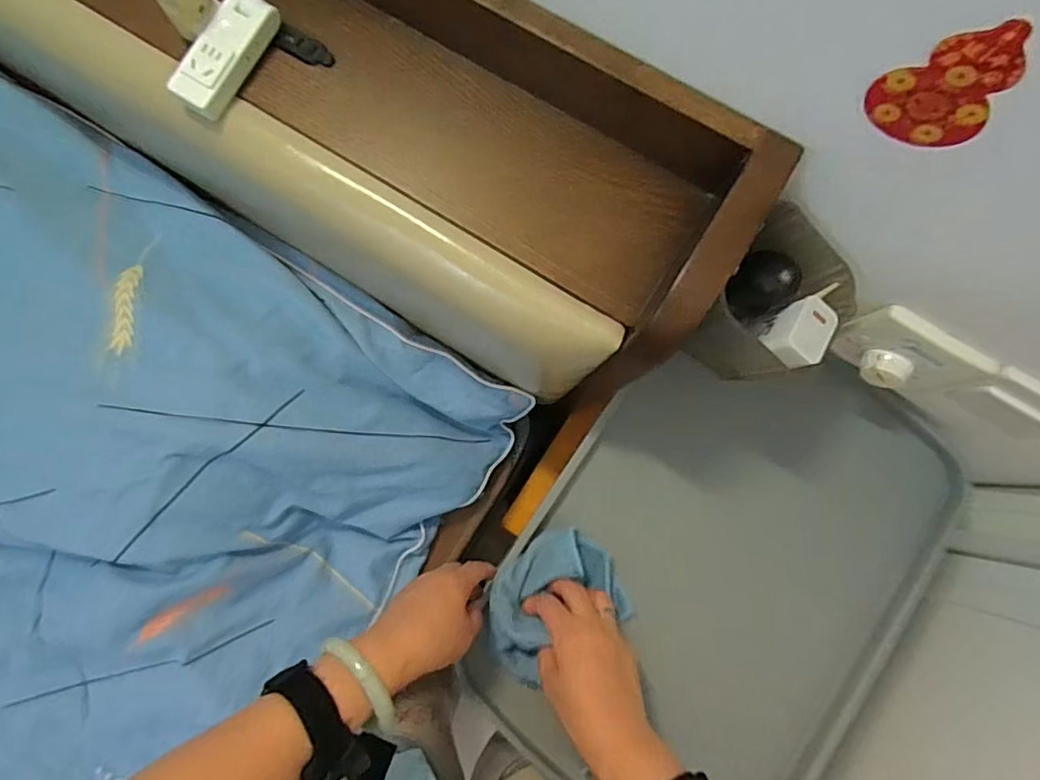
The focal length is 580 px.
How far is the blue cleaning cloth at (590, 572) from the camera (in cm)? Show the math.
Edges: (492, 648), (611, 556)
Real span ≈ 13.1 cm
Apparent span = √((611 − 492)² + (648 − 556)²) = 150 px
Distance = focal length × real span / apparent span = 580 × 13.1 / 150 = 50.7 cm
